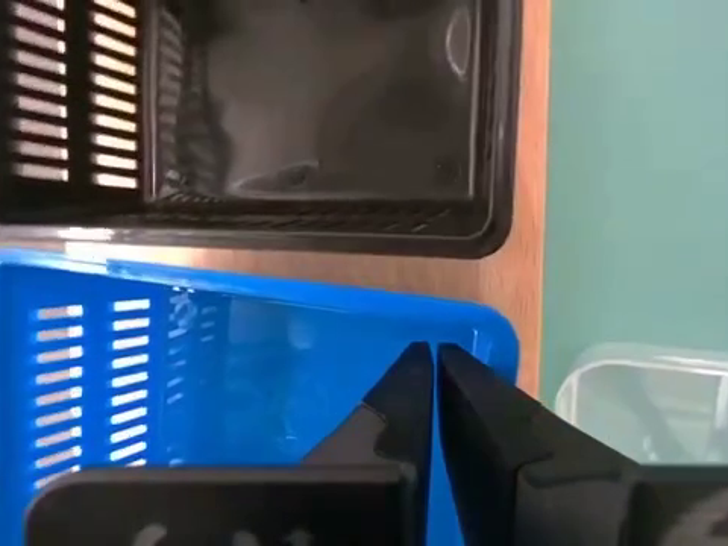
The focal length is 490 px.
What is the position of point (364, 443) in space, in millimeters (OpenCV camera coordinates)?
(0, 21, 61)

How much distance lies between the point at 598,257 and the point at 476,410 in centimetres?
23.1

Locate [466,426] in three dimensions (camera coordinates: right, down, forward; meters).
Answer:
(0.016, 0.024, 0.077)

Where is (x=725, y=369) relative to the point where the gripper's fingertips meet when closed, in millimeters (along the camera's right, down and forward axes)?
(176, 31, 140)

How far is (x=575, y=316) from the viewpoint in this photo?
27.6cm

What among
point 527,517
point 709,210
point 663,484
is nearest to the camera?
point 663,484

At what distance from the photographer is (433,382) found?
8.4cm

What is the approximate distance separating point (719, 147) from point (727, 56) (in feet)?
0.15

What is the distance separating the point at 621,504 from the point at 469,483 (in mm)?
43

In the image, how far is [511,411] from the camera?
0.07 metres

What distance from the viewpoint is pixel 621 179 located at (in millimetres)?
263

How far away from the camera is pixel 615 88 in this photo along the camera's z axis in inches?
10.28

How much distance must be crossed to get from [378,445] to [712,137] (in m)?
0.27

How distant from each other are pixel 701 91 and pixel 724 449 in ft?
0.62

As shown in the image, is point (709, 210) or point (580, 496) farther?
point (709, 210)

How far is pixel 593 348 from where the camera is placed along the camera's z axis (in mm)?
274

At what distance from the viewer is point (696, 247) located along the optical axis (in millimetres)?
251

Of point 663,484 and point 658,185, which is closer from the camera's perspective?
point 663,484

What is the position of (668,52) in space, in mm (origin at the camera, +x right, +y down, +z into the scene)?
(161, -117, 250)

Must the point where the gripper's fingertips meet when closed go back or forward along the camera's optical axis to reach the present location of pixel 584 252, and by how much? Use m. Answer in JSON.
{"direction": "forward", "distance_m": 0.164}

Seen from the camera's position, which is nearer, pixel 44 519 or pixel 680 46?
pixel 44 519

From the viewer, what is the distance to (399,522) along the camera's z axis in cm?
3.5

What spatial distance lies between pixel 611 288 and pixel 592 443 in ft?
0.77

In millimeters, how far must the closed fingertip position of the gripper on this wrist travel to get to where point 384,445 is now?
50

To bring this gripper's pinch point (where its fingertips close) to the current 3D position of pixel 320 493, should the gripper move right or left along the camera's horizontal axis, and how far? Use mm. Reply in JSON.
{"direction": "left", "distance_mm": 19}

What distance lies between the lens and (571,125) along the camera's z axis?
0.888ft

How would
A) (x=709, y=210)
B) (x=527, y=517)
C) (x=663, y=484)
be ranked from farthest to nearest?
(x=709, y=210) > (x=527, y=517) > (x=663, y=484)
